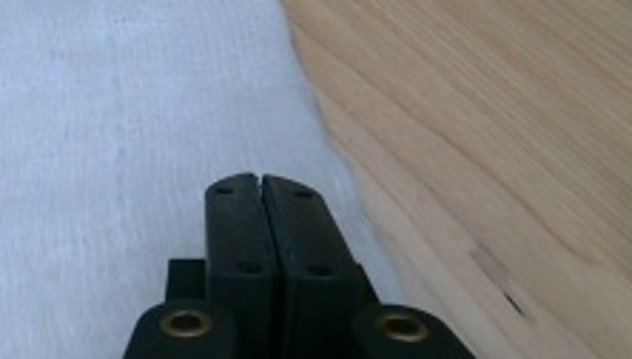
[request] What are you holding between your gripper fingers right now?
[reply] Nothing that I can see.
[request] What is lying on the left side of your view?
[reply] A pale, bluish-white cloth.
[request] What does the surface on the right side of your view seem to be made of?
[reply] It seems to be made of light brown wood, or something with a wood-grain finish.
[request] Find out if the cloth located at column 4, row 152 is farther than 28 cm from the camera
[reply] No
